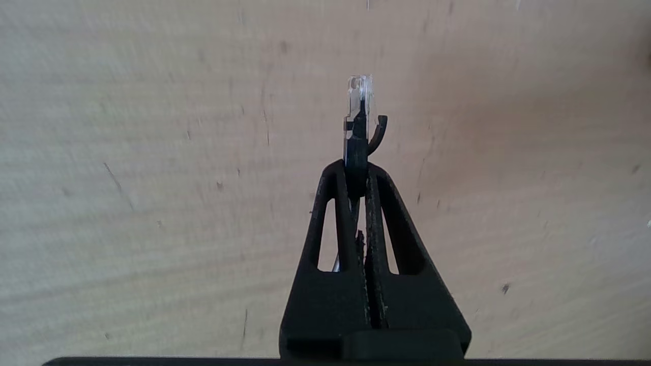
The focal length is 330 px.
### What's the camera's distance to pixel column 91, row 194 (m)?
Around 0.131 m.

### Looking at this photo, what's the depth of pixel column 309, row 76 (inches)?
6.0 in from the camera.

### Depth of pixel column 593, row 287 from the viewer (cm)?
Estimated at 27.4 cm.

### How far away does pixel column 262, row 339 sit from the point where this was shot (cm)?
I'd say 17.5 cm.

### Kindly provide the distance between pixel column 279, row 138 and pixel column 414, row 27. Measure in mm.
Approximately 88 mm.

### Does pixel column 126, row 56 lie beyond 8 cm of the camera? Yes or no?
Yes

